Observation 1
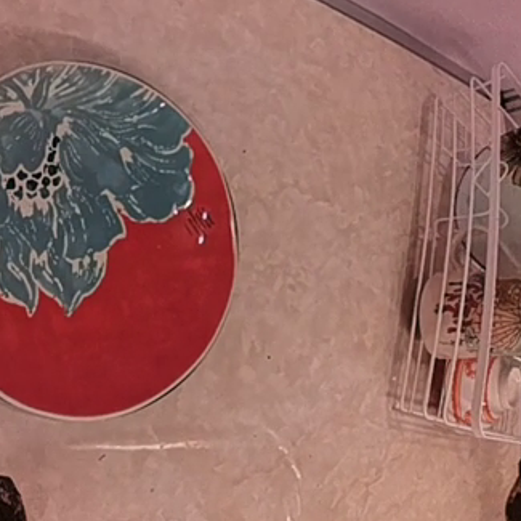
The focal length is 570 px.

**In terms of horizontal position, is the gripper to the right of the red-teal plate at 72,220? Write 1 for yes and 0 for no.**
1

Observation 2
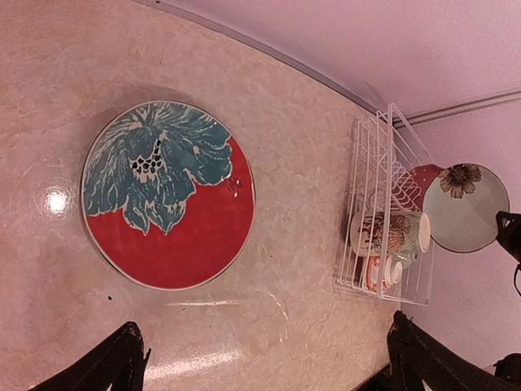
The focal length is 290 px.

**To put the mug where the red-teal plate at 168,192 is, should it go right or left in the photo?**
left

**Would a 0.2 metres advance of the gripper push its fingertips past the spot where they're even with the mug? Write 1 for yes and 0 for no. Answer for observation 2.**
0

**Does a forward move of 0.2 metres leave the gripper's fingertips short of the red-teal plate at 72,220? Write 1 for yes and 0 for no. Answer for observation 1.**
1

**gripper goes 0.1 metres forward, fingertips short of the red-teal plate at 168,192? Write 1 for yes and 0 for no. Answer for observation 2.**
1

